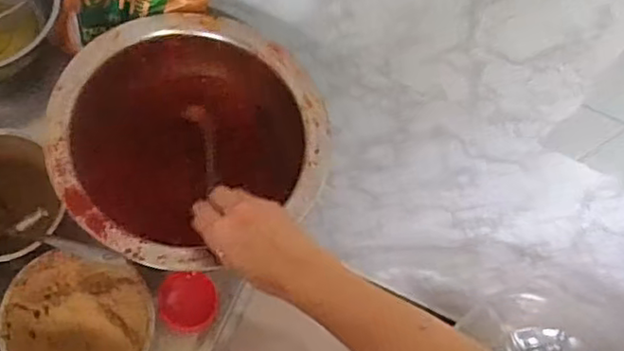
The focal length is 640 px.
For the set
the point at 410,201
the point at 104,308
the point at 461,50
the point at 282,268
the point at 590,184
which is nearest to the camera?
the point at 282,268

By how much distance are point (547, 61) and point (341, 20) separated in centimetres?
21.3

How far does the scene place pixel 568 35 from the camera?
65.8 cm

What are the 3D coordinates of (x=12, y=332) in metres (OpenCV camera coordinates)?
(-0.305, 0.162, 0.616)

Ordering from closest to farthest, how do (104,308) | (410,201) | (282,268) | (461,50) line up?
(282,268)
(104,308)
(461,50)
(410,201)

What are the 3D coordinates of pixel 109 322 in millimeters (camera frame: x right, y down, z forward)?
(-209, 151, 637)

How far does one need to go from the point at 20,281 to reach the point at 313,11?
441mm

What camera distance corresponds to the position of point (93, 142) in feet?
2.371

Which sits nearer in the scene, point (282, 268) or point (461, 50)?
point (282, 268)

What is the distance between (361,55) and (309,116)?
131mm

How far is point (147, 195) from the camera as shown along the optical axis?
2.569ft

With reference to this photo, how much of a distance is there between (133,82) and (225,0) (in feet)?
0.497

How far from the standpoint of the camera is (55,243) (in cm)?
63.1

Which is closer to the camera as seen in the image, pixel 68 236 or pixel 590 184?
pixel 68 236

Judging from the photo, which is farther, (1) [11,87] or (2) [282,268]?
(1) [11,87]

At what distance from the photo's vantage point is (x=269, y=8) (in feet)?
2.513

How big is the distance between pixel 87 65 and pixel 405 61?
365mm

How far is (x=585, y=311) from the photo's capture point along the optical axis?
43.89 inches

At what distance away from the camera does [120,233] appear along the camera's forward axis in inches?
23.62

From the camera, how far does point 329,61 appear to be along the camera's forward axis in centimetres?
80.7

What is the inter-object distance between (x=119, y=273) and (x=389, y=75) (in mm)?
397

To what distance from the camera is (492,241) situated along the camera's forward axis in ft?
3.505

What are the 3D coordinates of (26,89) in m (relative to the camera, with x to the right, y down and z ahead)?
(-0.414, -0.125, 0.873)
